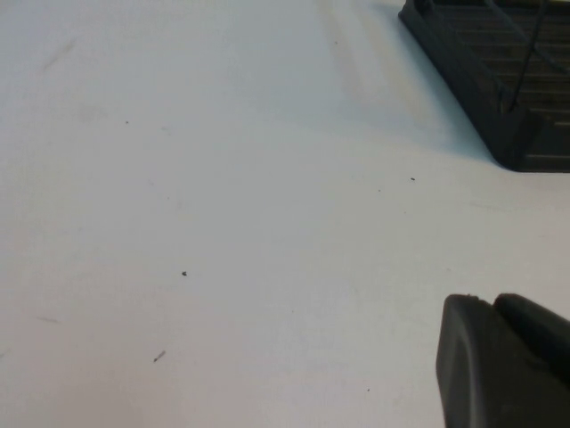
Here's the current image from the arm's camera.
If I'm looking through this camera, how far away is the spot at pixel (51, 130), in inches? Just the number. 17.5
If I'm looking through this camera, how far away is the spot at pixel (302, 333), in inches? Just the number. 11.1
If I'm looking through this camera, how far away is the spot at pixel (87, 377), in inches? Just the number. 10.4
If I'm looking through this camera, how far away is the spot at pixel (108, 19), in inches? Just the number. 25.2
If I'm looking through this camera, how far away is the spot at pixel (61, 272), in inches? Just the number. 12.6
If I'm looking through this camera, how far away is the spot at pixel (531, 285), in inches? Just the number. 12.0
